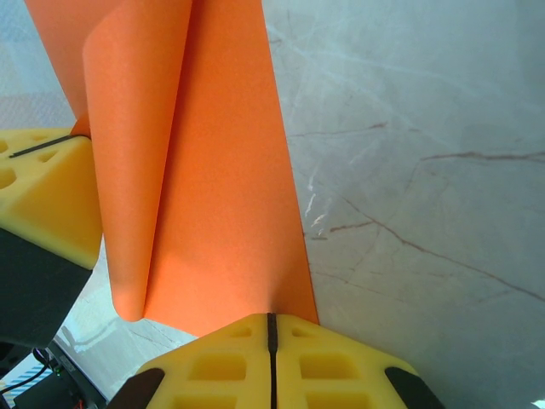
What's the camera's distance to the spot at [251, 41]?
~6.2 centimeters
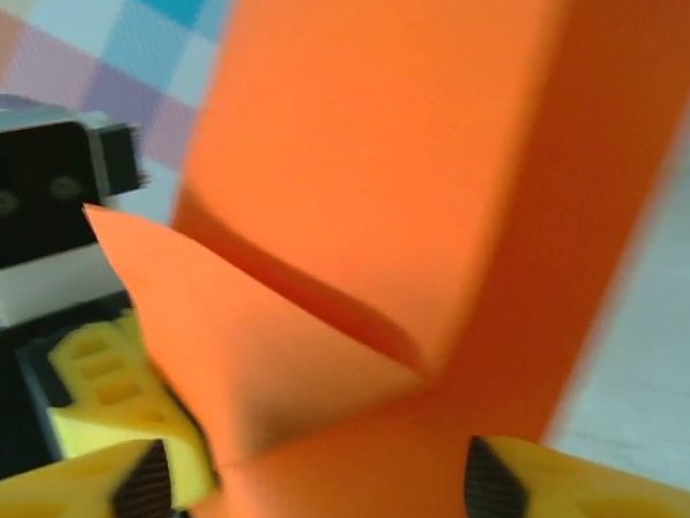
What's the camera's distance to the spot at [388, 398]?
~10.7 centimeters
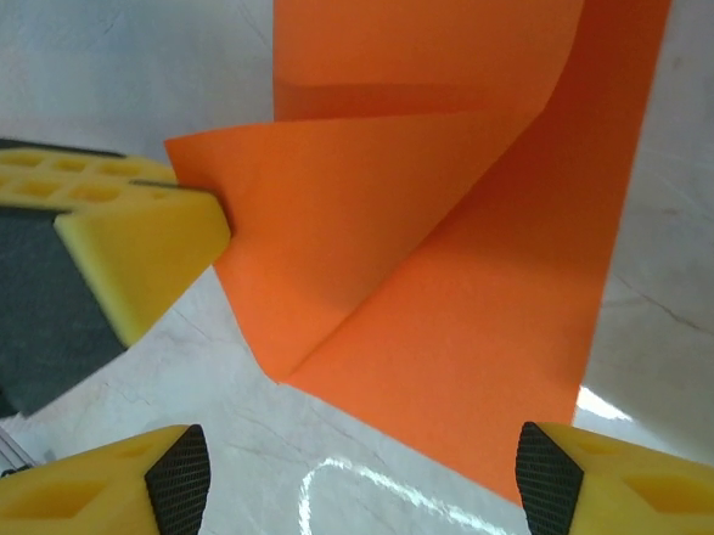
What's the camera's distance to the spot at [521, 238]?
~10.4 centimeters
